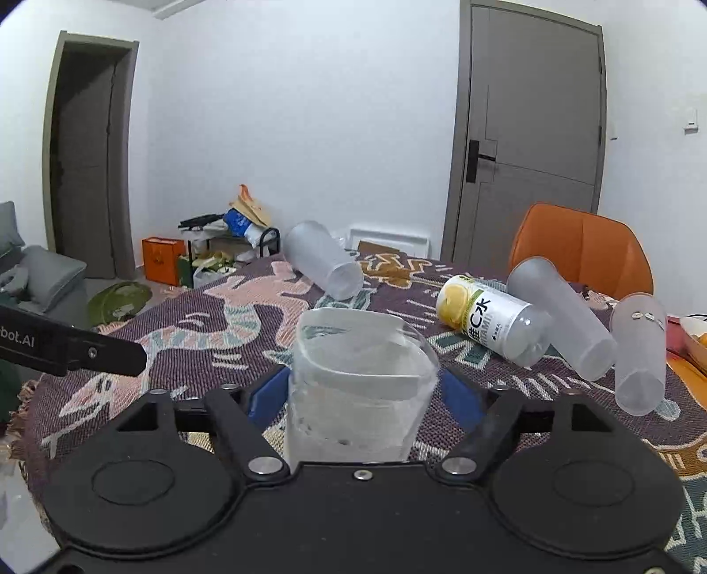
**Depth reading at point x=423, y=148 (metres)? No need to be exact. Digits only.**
1.6

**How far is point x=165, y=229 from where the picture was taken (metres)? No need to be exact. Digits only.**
2.2

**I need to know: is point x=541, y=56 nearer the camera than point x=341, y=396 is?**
No.

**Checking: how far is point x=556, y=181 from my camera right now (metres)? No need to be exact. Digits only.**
1.5

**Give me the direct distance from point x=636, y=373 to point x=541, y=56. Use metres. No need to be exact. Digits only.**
1.9

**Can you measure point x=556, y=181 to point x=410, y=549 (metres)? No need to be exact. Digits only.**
1.9

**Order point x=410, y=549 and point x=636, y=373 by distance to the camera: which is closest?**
point x=410, y=549

